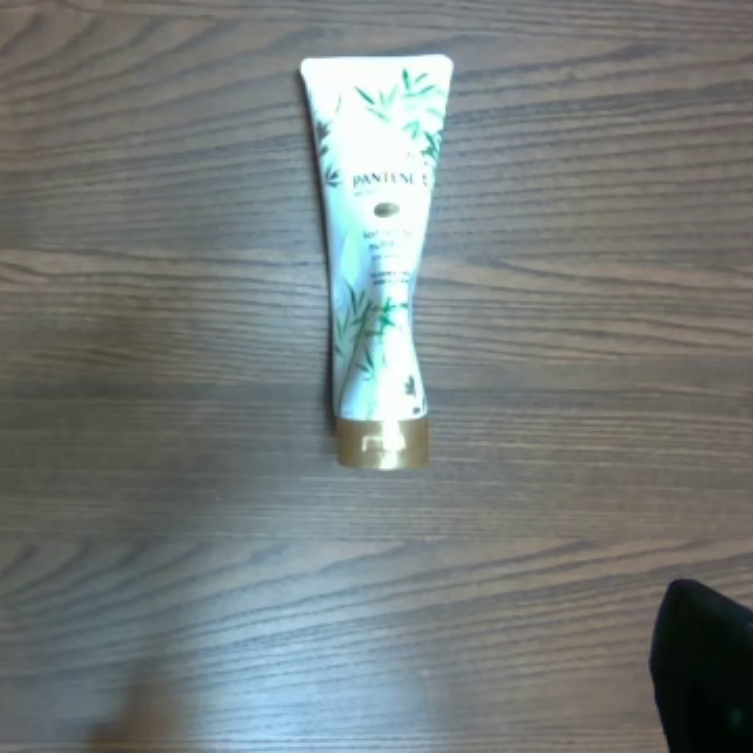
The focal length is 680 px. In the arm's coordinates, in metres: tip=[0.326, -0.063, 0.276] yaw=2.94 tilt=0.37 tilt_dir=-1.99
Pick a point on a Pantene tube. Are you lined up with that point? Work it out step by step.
Pantene tube: pixel (377, 95)
Going straight down, the gripper lands at: (237, 391)
Offset right in the image ≈ 0.070 m
Offset up in the image ≈ 0.154 m
Image right, in the arm's axes = (cos(yaw), sin(yaw)) = (cos(2.94), sin(2.94)) = (-0.980, 0.200)
Image up, in the arm's axes = (-sin(yaw), cos(yaw)) = (-0.200, -0.980)
Move = offset right × image right + offset up × image up = 0.070 × (-0.980, 0.200) + 0.154 × (-0.200, -0.980) = (-0.099, -0.137) m
Target = tip + move = (0.326, -0.063) + (-0.099, -0.137) = (0.227, -0.200) m
Distance to move = √((-0.099)² + (-0.137)²) = 0.169 m
Lined up (within 0.02 m)? 0.169 ≥ 0.02, so no
